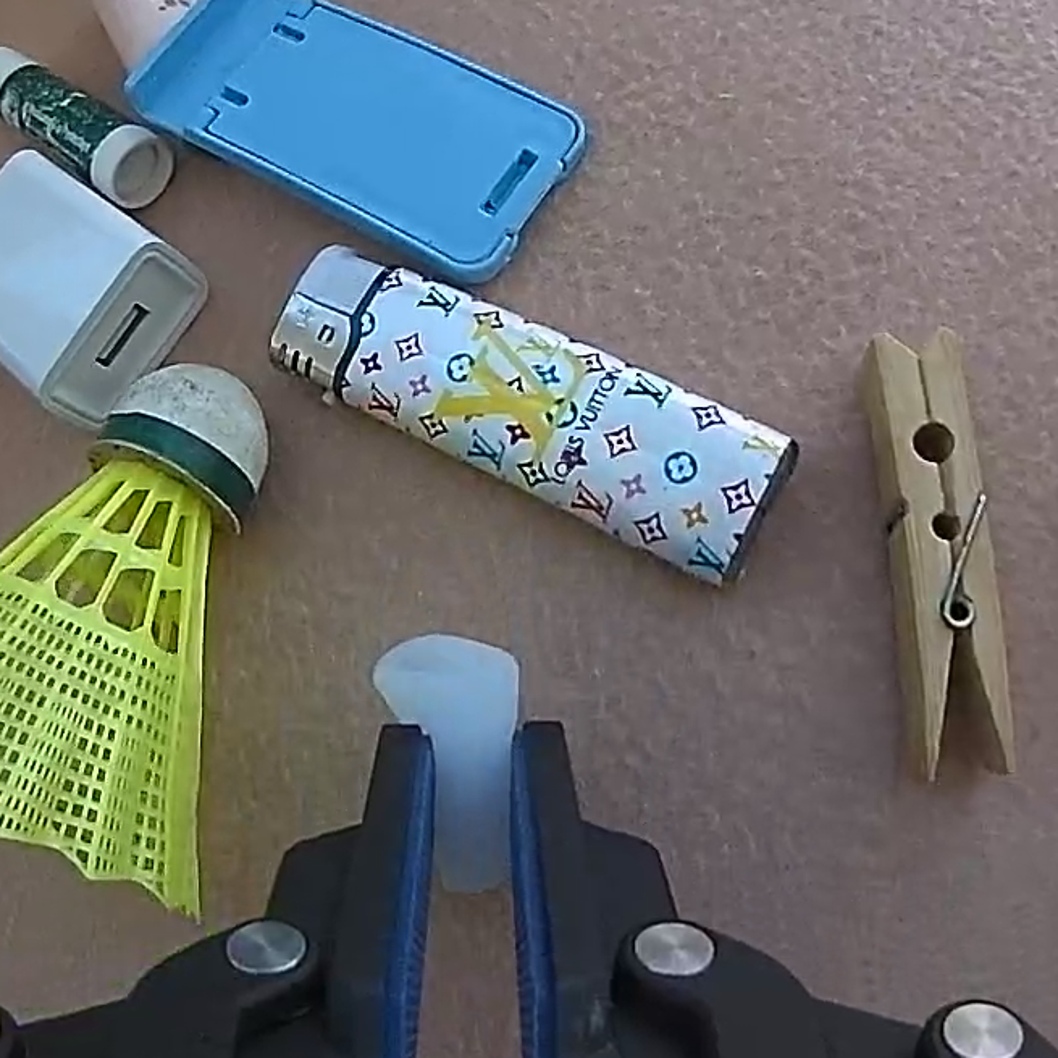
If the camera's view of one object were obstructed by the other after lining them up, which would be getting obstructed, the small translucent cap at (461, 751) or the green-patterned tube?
the green-patterned tube
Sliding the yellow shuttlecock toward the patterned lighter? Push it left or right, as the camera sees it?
right
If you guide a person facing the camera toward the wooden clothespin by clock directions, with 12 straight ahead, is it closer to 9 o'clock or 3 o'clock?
9 o'clock
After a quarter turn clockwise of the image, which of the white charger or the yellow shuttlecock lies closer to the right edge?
the white charger
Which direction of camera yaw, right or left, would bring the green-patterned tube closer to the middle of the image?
left
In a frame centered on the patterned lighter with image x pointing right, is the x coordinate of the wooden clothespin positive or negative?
positive
